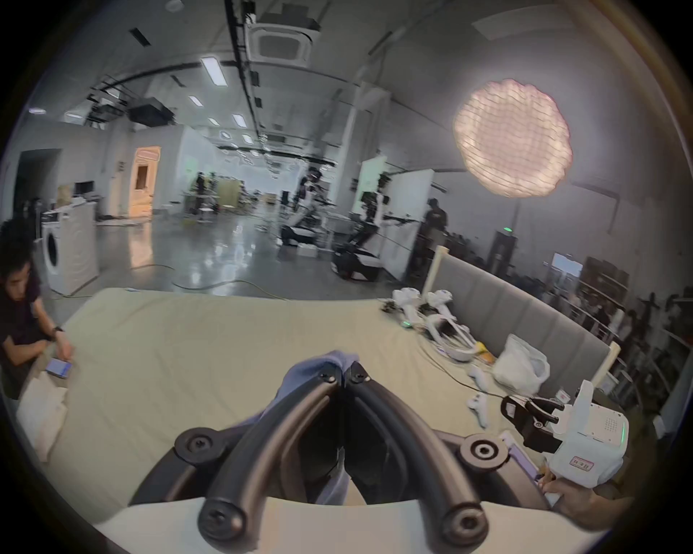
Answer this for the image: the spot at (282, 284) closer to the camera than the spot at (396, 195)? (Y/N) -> Y
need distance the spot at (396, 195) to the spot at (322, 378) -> Close to 12.2 feet.
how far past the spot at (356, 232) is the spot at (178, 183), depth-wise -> The spot at (178, 183) sits 4.5 feet further back.
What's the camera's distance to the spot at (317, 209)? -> Roughly 12.8 feet from the viewpoint.
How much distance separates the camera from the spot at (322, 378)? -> Somewhere near 0.3 feet.
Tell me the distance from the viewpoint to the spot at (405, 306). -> About 3.4 feet.
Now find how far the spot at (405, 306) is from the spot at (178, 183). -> I get 22.3 feet.
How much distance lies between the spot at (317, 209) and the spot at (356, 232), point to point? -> They're about 4.8 feet apart.
